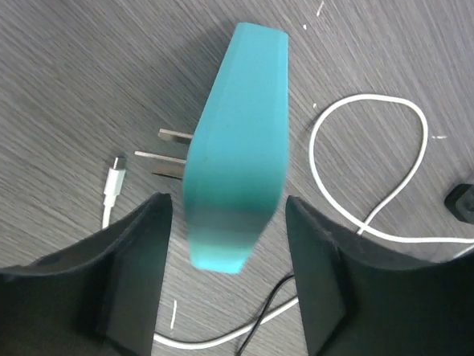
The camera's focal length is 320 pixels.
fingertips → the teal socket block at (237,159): 4.5 centimetres
